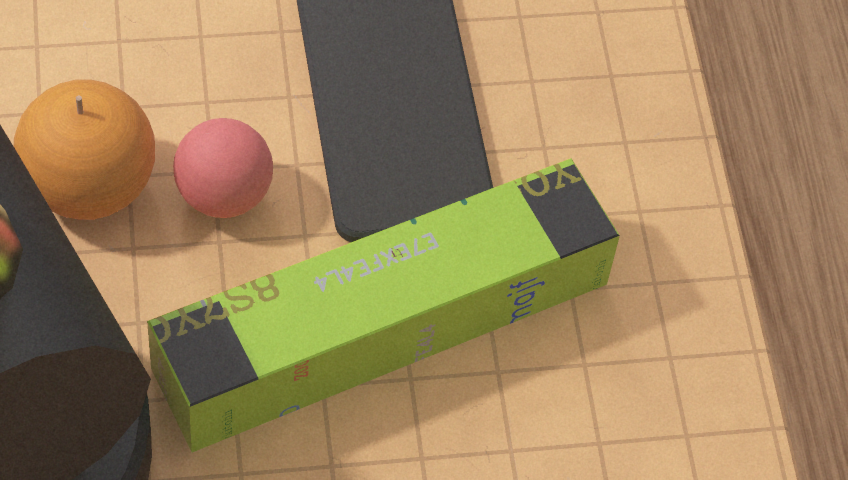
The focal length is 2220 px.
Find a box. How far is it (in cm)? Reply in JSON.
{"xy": [380, 303], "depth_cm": 89.8}
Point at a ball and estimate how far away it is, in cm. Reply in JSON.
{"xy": [223, 167], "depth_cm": 93.1}
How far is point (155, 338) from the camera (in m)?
0.885
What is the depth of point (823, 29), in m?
2.054
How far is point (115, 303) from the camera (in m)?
0.938
